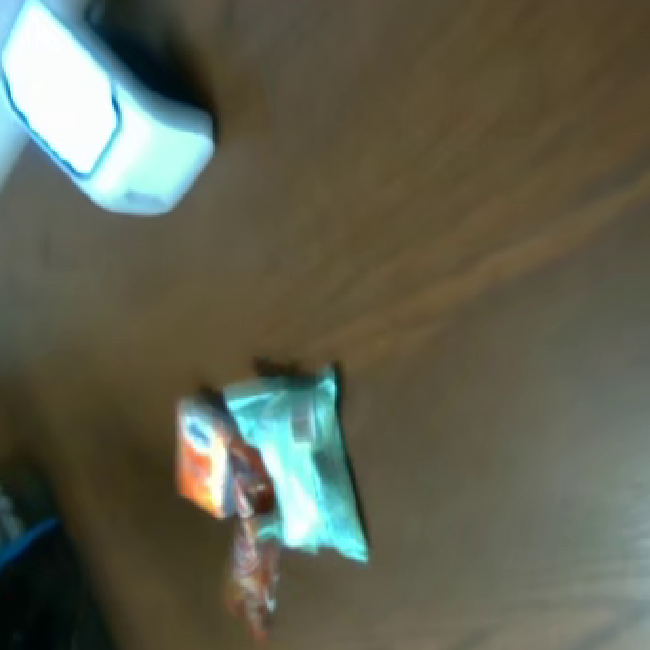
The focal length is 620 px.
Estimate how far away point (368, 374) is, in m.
0.40
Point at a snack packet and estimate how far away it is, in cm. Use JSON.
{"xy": [284, 408], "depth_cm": 40.0}
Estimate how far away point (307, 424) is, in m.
0.39
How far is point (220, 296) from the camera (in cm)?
46.0
